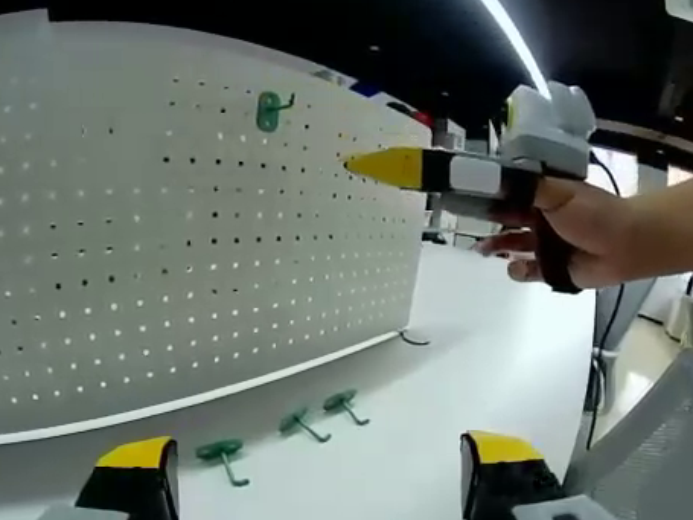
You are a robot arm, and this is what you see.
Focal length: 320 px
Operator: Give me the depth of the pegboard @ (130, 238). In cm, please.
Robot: The pegboard @ (130, 238) appears at a camera distance of 23.4cm.
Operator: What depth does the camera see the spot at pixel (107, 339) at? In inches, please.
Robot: The distance from the camera to the spot at pixel (107, 339) is 9.0in.
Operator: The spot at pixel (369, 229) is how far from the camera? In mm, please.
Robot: The depth of the spot at pixel (369, 229) is 456mm.
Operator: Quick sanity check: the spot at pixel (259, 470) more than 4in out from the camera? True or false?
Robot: true
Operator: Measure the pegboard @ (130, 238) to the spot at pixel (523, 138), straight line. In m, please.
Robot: Measured in 3D, the distance from the pegboard @ (130, 238) to the spot at pixel (523, 138) is 0.322m.
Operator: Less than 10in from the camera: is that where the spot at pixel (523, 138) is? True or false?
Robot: true
